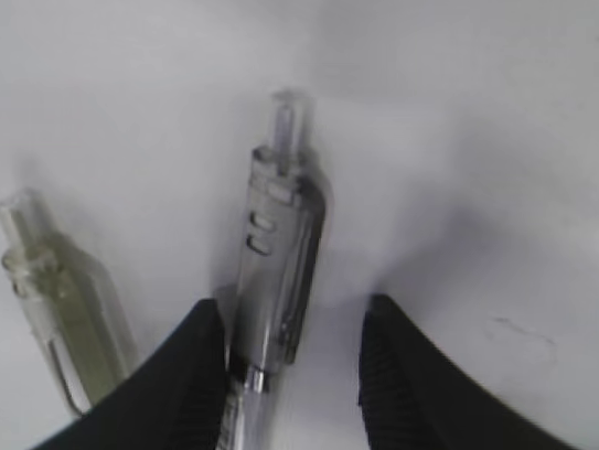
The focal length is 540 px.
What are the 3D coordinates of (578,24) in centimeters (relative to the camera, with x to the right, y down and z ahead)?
(4.8, -3.4, 9.2)

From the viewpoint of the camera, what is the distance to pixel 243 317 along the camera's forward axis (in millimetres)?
113

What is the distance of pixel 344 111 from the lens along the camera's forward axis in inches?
4.02

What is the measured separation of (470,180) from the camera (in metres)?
0.105

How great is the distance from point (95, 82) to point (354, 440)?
10.0 centimetres

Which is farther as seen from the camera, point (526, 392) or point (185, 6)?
point (526, 392)

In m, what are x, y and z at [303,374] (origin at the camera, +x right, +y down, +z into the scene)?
(0.001, 0.034, 0.127)

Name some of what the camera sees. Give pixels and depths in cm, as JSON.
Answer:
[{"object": "grey pen", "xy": [276, 245], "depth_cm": 10.3}]

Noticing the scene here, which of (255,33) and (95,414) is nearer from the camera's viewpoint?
(95,414)

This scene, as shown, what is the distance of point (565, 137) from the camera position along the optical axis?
100 mm

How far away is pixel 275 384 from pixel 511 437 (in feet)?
0.222

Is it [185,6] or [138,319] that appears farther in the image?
[138,319]

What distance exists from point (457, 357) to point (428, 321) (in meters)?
0.011

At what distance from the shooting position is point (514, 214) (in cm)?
10.6

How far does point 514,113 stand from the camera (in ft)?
0.324

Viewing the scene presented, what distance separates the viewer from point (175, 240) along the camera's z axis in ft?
0.384

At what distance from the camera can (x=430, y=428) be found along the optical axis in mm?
72
